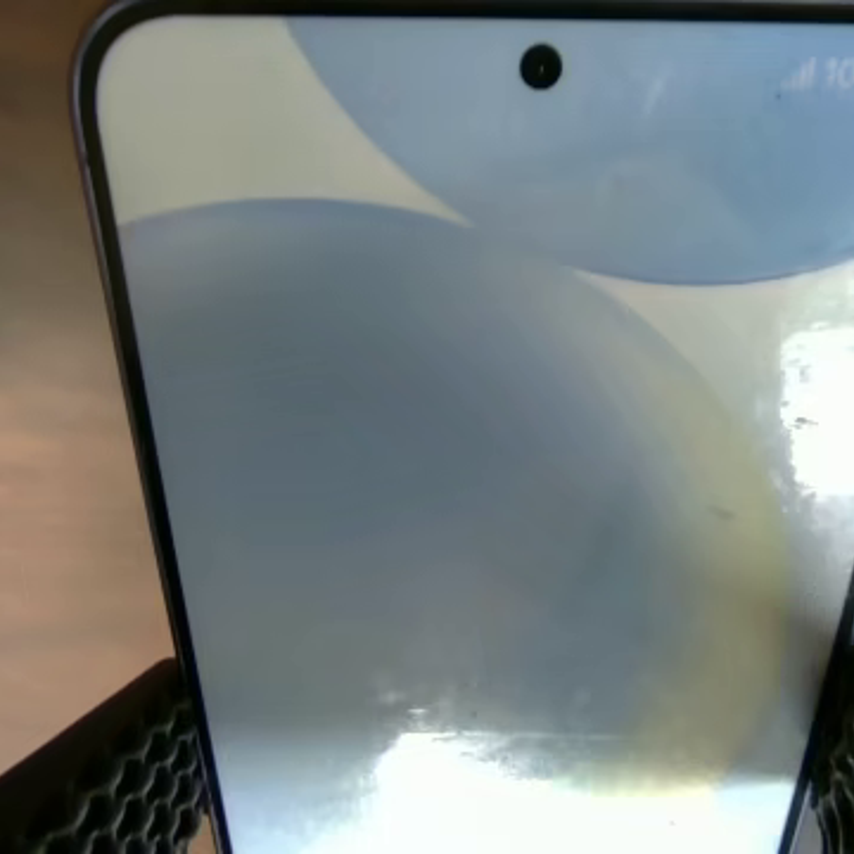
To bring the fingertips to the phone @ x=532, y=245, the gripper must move 0.6 cm to the right, 5.7 cm up and 0.4 cm back.
